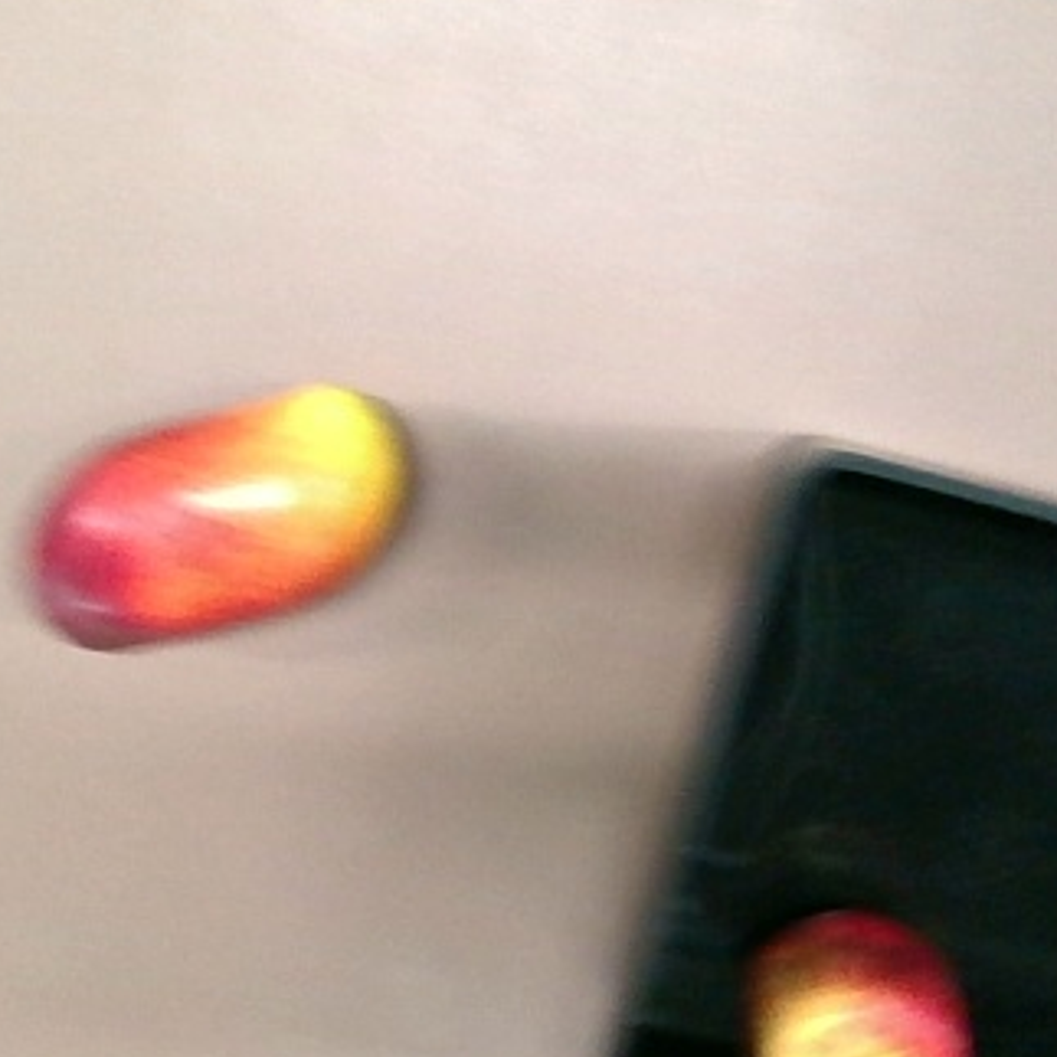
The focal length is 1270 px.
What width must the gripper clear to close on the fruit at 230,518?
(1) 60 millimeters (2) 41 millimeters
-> (1)
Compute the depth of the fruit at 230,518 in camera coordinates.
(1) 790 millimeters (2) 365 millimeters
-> (2)
